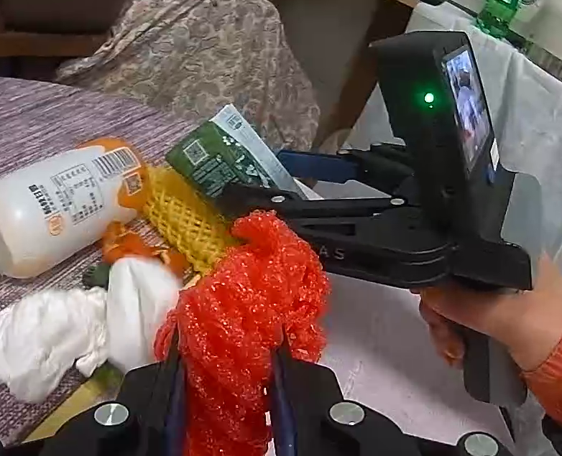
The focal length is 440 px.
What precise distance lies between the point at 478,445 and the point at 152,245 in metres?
0.258

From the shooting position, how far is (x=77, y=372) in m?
0.204

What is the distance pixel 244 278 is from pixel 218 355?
2.6cm

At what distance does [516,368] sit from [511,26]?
0.661m

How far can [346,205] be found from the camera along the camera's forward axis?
0.701 feet

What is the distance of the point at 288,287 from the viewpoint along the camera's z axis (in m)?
0.125

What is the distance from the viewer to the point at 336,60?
3.732ft

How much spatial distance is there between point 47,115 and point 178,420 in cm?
38.3

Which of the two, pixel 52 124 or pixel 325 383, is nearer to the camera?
pixel 325 383

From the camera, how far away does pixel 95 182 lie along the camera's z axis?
241 millimetres

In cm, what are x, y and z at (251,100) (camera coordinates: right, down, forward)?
(-5.6, -25.8, 87.2)

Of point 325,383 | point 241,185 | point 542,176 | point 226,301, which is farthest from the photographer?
point 542,176

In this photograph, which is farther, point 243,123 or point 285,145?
point 285,145

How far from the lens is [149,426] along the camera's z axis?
76 millimetres

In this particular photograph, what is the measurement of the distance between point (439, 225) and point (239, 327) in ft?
0.362

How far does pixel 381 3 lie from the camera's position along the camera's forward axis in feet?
3.251

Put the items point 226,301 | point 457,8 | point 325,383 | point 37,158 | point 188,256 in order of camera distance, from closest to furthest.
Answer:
1. point 325,383
2. point 226,301
3. point 188,256
4. point 37,158
5. point 457,8

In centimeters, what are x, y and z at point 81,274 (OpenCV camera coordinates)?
(-12.3, 3.0, 25.4)

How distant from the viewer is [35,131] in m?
0.350

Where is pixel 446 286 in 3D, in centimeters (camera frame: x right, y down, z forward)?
(7.8, 2.7, 19.5)

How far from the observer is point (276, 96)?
0.925 meters

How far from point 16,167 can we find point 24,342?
0.678ft

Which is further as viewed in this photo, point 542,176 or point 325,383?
point 542,176
